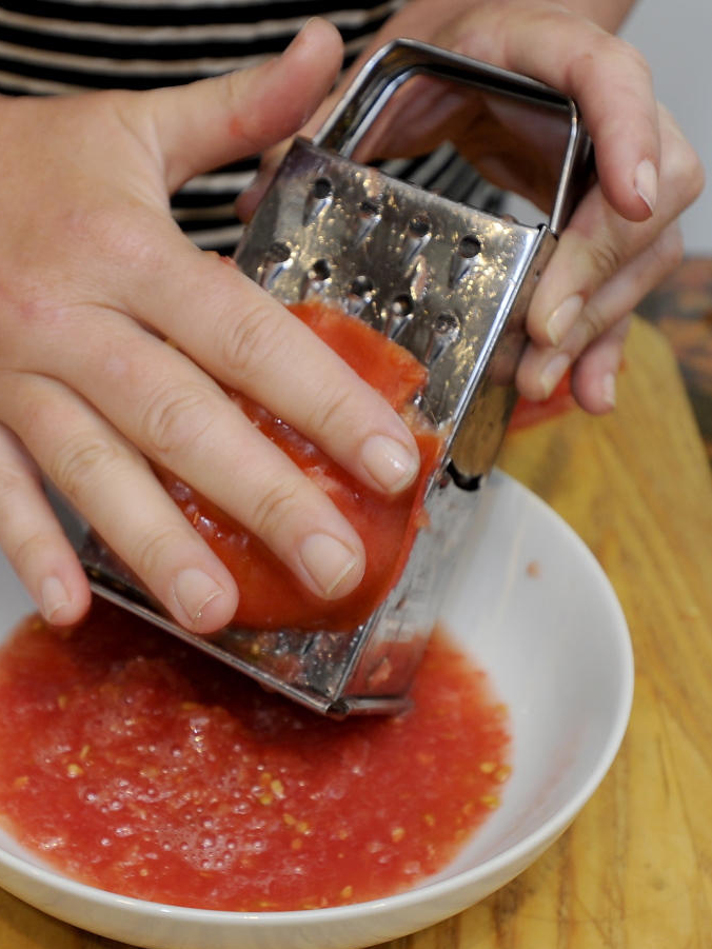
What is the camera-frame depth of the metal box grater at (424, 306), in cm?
45.2
